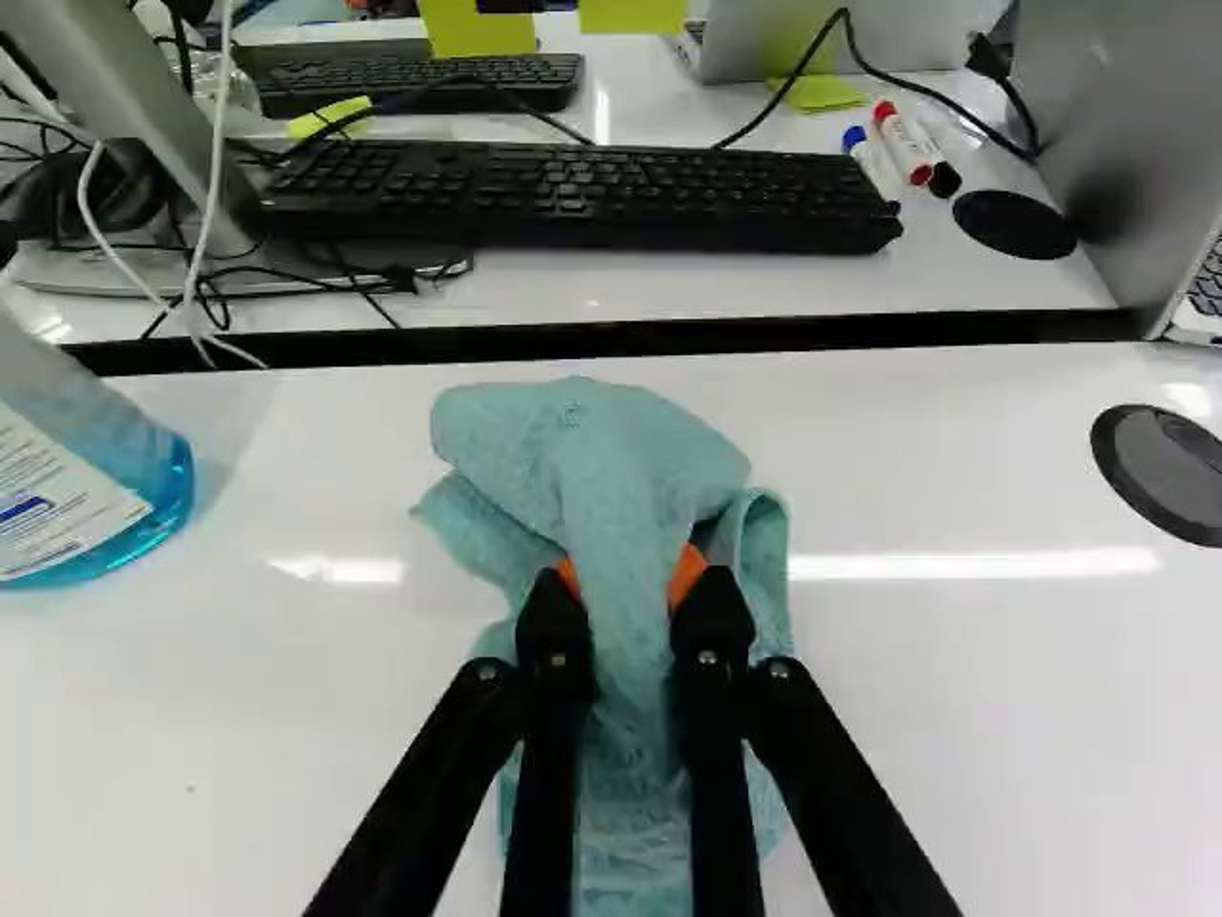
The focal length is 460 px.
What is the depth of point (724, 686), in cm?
11.7
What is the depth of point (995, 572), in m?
0.214
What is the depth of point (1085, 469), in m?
0.243
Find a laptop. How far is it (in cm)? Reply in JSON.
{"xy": [749, 39], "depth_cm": 44.2}
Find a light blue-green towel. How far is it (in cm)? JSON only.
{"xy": [596, 472], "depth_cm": 12.6}
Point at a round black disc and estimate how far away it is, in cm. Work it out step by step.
Location: (1007, 220)
Opposite edges: (956, 205), (1076, 244)
Size in pixels = sqrt((1076 - 956)^2 + (244 - 205)^2) = 126 px
Actual size: about 9.0 cm
Distance = focal length * actual size / size in pixels = 460 * 9.0 / 126 = 32.9 cm
